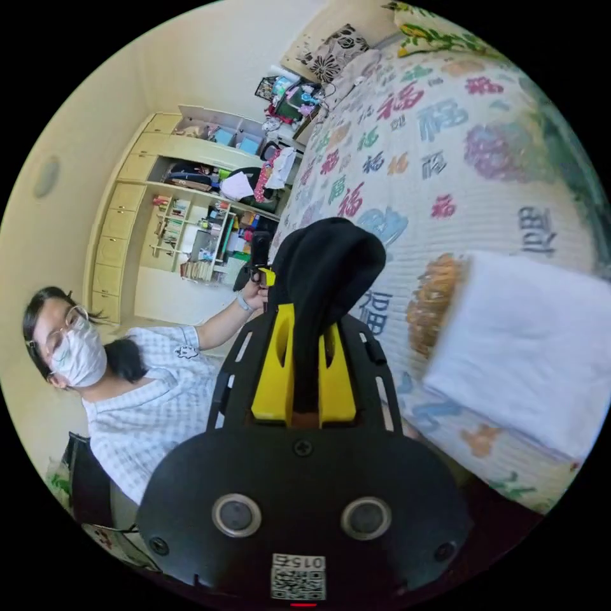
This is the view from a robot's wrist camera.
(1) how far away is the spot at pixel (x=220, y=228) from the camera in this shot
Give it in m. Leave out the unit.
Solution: 2.22
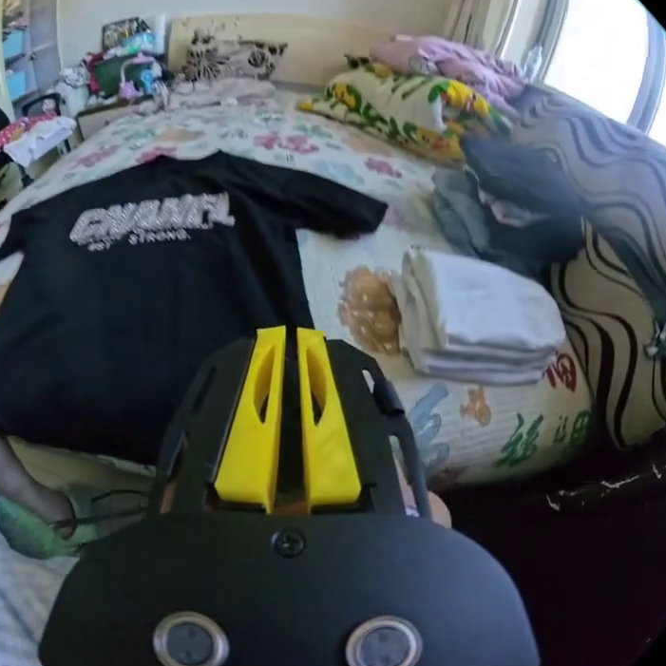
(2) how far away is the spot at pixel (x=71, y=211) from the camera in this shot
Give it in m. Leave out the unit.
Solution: 0.38
